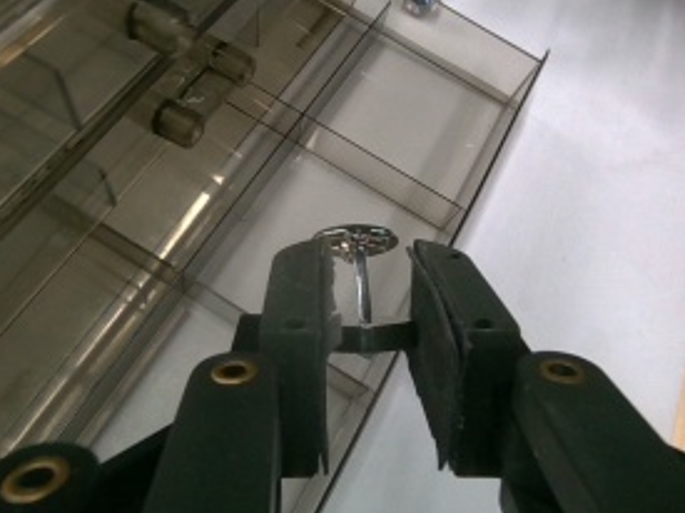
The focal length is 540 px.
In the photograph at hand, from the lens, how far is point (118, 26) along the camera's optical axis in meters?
0.107

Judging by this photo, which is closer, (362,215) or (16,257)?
(16,257)

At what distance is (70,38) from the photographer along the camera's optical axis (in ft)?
0.318

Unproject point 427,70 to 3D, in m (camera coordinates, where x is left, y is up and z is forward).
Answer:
(-0.036, 0.080, 0.235)

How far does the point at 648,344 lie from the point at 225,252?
6.17 inches

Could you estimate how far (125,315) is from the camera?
0.165 m

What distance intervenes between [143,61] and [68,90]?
2.3 centimetres

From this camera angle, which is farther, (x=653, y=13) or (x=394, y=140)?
(x=653, y=13)

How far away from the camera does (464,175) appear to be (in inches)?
8.51

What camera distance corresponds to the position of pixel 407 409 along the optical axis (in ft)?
0.571

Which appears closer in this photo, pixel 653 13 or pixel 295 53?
pixel 295 53

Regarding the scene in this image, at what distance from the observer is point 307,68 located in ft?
0.725

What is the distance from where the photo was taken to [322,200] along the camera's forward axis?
0.649ft

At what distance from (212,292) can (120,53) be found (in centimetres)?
8.4

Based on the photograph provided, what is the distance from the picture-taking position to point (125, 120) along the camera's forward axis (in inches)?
4.96

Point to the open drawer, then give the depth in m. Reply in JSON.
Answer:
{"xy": [437, 140], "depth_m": 0.220}

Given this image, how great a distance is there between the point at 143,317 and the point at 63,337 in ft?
0.077

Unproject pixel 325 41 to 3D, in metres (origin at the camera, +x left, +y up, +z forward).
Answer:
(0.008, 0.092, 0.229)
